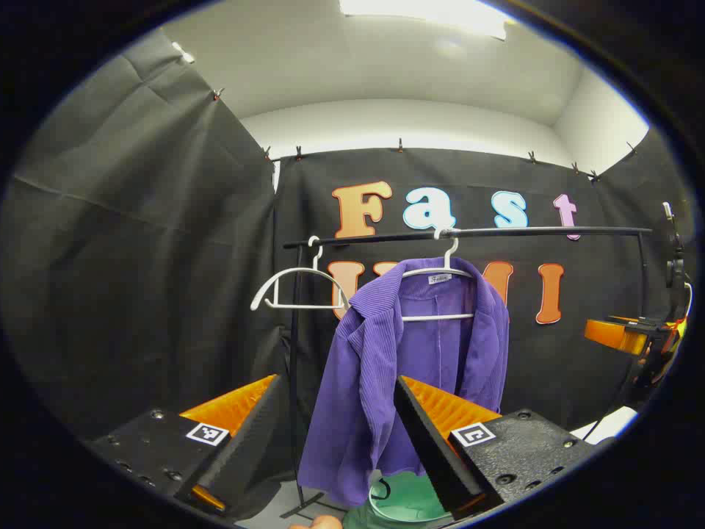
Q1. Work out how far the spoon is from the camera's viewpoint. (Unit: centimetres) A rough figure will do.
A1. Can't see any spoon.

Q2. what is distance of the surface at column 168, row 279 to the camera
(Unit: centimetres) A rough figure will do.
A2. About 48 cm.

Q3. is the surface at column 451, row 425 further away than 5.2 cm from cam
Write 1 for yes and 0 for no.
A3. 1

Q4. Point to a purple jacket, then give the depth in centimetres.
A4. column 388, row 368, 30 cm

